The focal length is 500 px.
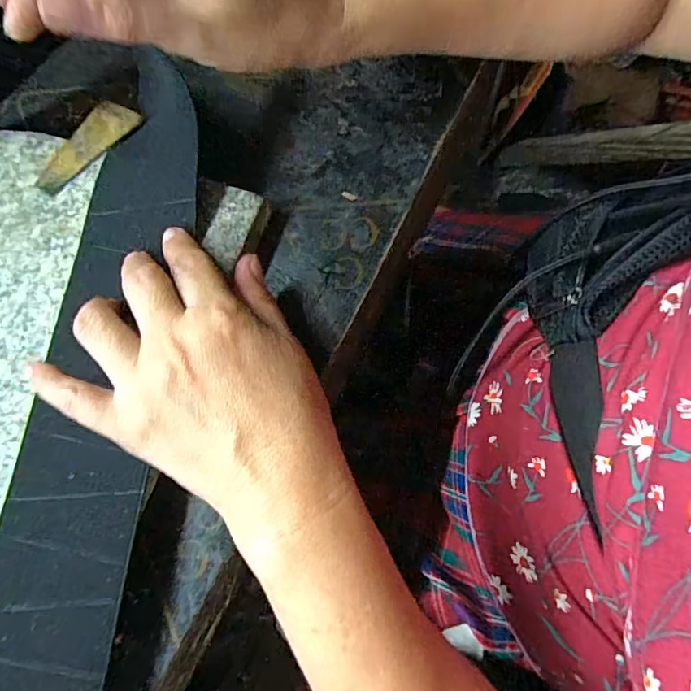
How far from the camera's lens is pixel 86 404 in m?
0.21

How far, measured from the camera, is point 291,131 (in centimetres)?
30.0

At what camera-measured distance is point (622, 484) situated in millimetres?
242

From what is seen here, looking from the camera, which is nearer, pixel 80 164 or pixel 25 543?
pixel 25 543

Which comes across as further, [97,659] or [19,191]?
[19,191]

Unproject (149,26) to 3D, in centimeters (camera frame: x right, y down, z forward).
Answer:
(-7.5, -12.3, 19.2)

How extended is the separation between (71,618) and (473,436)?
241 millimetres

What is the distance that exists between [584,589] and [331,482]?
0.565 feet

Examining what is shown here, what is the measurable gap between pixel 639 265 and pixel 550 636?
0.22m

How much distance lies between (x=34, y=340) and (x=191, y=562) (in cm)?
14.1

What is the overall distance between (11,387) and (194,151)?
0.510 ft

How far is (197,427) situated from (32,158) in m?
0.21

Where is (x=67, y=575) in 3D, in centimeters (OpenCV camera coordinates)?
(-12.8, 10.6, 23.0)

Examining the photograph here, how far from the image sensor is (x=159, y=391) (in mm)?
200

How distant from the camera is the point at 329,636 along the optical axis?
0.19 m

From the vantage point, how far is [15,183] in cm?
28.8

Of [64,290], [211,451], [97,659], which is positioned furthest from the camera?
[64,290]

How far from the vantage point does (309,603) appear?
0.19 metres

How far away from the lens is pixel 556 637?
0.29 m

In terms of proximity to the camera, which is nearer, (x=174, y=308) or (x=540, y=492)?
(x=174, y=308)

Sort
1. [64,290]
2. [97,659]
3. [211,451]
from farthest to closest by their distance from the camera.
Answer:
[64,290]
[97,659]
[211,451]

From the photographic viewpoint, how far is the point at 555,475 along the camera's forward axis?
28.3cm

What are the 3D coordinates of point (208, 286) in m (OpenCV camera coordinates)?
(-0.060, -0.026, 0.217)
